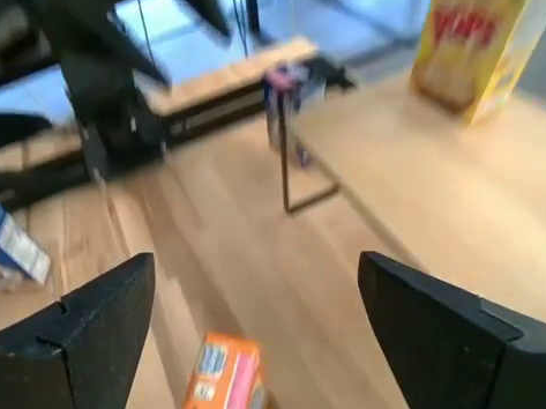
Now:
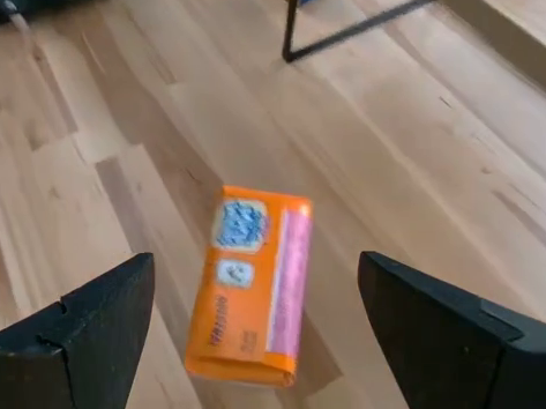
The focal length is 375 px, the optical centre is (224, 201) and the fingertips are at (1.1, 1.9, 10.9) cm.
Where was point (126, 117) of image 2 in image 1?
[166, 256]
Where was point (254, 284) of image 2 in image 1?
[214, 399]
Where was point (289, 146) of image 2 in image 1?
[284, 284]
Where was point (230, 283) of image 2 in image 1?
[200, 398]
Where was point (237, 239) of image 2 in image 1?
[208, 370]
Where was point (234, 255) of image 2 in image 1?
[205, 381]
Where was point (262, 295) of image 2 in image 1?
[218, 406]
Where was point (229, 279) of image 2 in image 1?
[200, 395]
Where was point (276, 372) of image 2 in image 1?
out of view
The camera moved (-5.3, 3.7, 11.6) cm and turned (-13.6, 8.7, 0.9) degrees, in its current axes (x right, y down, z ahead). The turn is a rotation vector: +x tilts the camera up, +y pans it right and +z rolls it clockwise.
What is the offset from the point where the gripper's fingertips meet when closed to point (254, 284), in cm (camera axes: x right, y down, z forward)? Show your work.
Match in image 1: (214, 399)
Lens distortion: small
With the camera's turn undone = (214, 399) rotated by (13.6, -8.7, -0.9) degrees = (162, 298)
Shift in x = 162 − 254 = -92 px
Pixels from centre = 162 − 224 = -62 px
Depth = (focal length × move right − pixels from centre × move ahead) / shift = (375 × (-5.3) − (-62) × 11.6) / (-92) = (-1987.5 − (-719.2)) / (-92) = -1268.3 / (-92) = 13.8 cm
Right of the camera = (x − centre x) × depth / focal length = (254 − 224) × 13.8 / 375 = 1.1 cm
Down from the camera = (y − centre y) × depth / focal length = (284 − 201) × 13.8 / 375 = 3.1 cm
From the fingertips = (right, down, depth) − fingertips = (1.1, 3.1, 13.8) − (1.1, 1.9, 10.9) = (0.0, 1.2, 2.9) cm
Would closing now pinch that exact spot? no
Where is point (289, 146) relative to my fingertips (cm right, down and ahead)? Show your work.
Match in image 1: (284, 284)
Lens distortion: small
With the camera's turn undone = (284, 284) rotated by (13.6, -8.7, -0.9) degrees = (226, 193)
Shift in x = 226 − 289 = -63 px
Pixels from centre = 226 − 224 = 2 px
Depth = (focal length × move right − pixels from centre × move ahead) / shift = (375 × (-5.3) − 2 × 11.6) / (-63) = (-1987.5 − 23.2) / (-63) = -2010.7 / (-63) = 31.9 cm
Right of the camera = (x − centre x) × depth / focal length = (289 − 224) × 31.9 / 375 = 5.5 cm
Down from the camera = (y − centre y) × depth / focal length = (146 − 201) × 31.9 / 375 = -4.7 cm
From the fingertips = (right, down, depth) − fingertips = (5.5, -4.7, 31.9) − (1.1, 1.9, 10.9) = (4.4, -6.6, 21.0) cm
Would closing now pinch that exact spot? no
